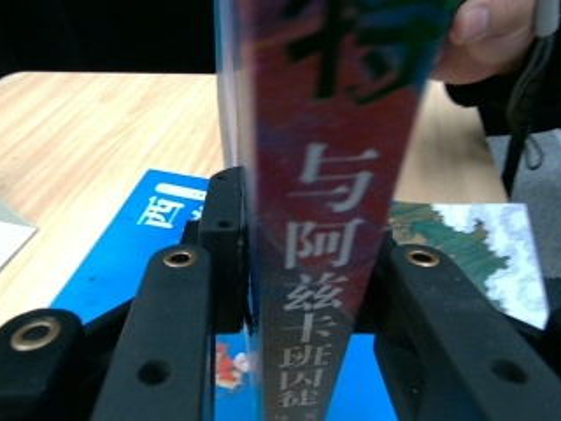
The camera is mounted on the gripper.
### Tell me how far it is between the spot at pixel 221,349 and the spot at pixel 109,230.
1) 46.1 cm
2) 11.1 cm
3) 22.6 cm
2)

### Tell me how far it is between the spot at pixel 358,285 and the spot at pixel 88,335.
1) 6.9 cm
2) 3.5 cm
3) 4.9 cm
3)

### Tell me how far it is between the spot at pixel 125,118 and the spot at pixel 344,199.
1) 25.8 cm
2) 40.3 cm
2)

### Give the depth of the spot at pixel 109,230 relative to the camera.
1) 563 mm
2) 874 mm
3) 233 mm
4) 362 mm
3)

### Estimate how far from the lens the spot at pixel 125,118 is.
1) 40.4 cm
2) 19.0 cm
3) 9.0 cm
1)

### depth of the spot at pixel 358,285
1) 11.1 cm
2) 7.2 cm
2)

